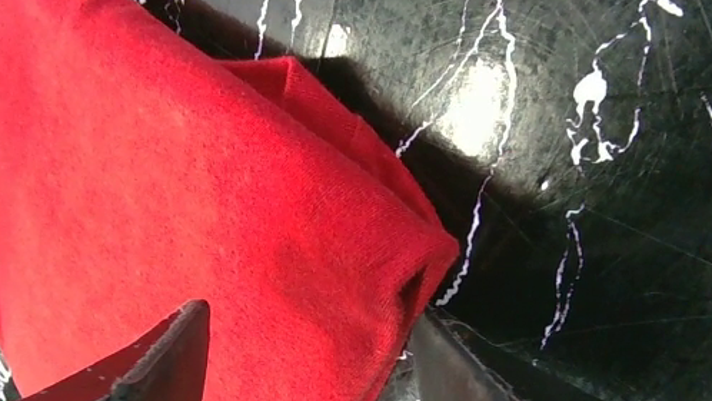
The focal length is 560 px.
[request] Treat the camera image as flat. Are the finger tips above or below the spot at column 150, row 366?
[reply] Above.
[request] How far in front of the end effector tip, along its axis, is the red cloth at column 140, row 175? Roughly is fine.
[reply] Approximately 5 cm.
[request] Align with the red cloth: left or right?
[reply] Left.
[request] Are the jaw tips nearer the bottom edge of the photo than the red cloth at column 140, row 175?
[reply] Yes.
